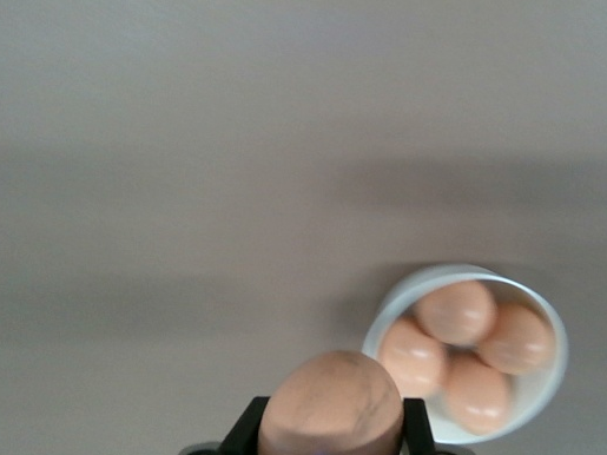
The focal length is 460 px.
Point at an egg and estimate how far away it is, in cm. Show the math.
Location: (331, 432)
Edges: (259, 426), (399, 445)
Size in pixels = √((399 - 259)² + (445 - 426)²) = 141 px
Actual size ≈ 4.0 cm
Distance from the camera = focal length · actual size / size in pixels = 460 · 4.0 / 141 = 13.0 cm
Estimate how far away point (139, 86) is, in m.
0.248
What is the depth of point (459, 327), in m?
0.251
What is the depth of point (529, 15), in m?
0.245
